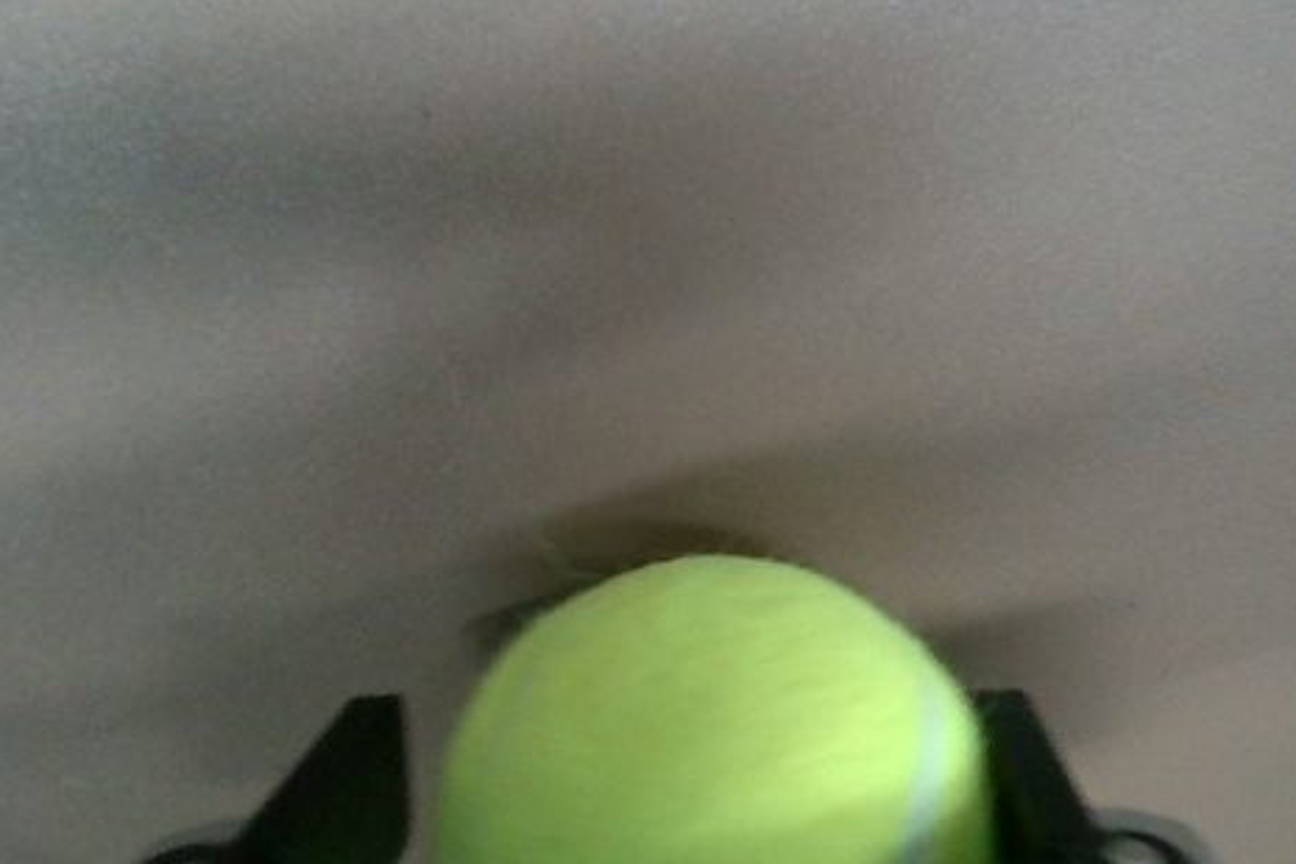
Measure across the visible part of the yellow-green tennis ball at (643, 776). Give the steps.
Physical size ≈ 6.4 cm
Opposite edges: (444, 776), (985, 776)
Size in pixels = 985 − 444 = 541 px
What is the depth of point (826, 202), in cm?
14.0
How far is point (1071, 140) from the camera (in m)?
0.139
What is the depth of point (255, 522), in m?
0.150
